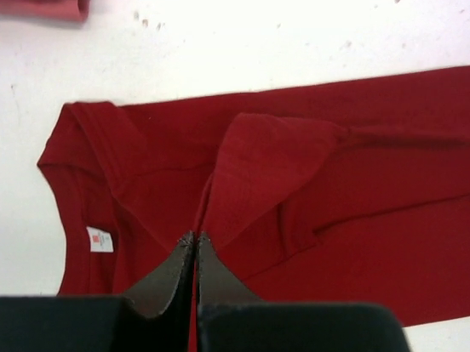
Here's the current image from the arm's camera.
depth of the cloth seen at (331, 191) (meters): 0.336
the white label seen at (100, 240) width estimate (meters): 0.021
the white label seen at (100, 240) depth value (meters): 0.321
